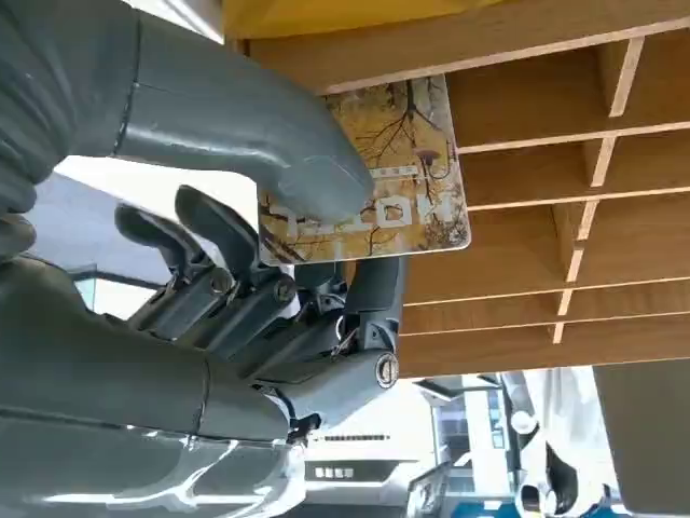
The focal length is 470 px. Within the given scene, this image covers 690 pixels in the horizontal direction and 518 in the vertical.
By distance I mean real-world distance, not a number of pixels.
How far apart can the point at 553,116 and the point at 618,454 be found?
0.765 ft

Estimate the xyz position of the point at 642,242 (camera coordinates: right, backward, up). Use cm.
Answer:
(12.1, -18.6, 0.7)

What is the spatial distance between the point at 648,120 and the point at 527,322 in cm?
10.9

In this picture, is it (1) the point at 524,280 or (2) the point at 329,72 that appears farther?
(1) the point at 524,280

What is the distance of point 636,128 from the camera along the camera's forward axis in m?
0.13

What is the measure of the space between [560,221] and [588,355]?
0.248 ft

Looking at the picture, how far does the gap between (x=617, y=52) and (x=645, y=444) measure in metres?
0.24

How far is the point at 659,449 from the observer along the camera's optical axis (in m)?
0.27

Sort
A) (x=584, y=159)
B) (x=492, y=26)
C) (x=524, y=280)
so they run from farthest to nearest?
1. (x=524, y=280)
2. (x=584, y=159)
3. (x=492, y=26)

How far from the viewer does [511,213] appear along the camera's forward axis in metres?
0.21

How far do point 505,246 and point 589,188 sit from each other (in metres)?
0.05

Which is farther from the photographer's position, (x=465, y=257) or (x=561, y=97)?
(x=465, y=257)

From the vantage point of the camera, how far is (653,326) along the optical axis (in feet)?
0.72

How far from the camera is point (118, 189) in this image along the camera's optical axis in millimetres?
313

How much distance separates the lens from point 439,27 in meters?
0.12

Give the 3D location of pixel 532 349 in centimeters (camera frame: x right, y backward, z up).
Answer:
(9.4, -23.2, -4.5)

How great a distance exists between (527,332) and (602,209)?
73 mm

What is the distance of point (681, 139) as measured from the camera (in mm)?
151

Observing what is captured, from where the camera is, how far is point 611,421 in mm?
283

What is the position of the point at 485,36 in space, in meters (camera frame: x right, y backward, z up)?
(0.037, -0.120, 0.058)

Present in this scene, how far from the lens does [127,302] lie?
3.48 m

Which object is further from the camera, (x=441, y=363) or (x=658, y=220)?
(x=441, y=363)

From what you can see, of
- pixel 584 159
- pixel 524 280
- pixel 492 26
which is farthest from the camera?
pixel 524 280
